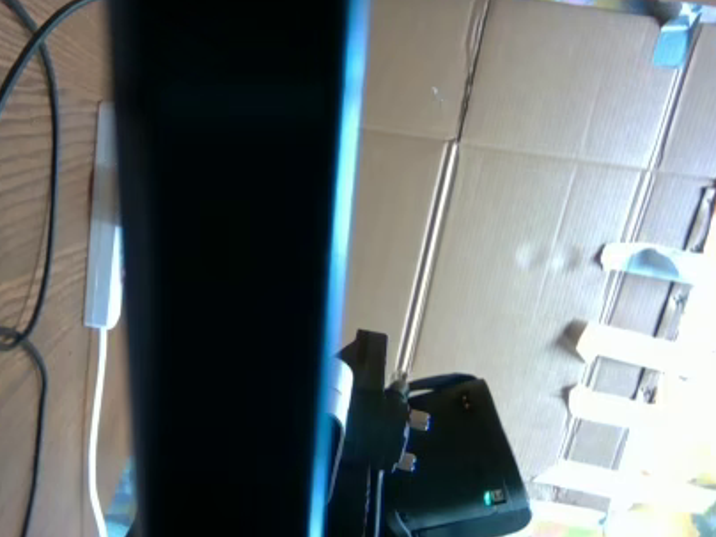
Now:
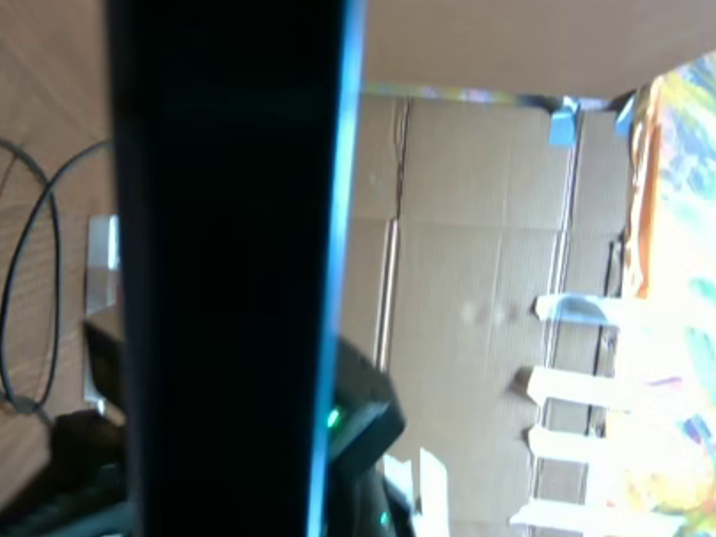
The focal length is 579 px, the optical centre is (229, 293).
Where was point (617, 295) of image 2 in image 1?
[699, 249]
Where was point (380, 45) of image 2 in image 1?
out of view
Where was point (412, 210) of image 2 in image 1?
[475, 131]
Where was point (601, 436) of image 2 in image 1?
[649, 402]
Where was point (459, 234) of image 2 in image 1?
[527, 164]
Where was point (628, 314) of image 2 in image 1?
[706, 272]
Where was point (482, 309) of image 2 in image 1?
[540, 252]
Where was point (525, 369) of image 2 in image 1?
[578, 323]
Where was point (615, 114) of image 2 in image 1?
out of view
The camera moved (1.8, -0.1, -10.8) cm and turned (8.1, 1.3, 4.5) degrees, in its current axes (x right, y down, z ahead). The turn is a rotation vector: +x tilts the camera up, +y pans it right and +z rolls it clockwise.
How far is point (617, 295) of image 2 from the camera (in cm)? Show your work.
Match in image 1: (699, 249)
Lens distortion: too large to triangulate
Depth by eye ≈ 101.5 cm
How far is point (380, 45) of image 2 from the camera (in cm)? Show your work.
Match in image 1: out of view, so can't triangulate
Depth by eye ≈ 78.0 cm
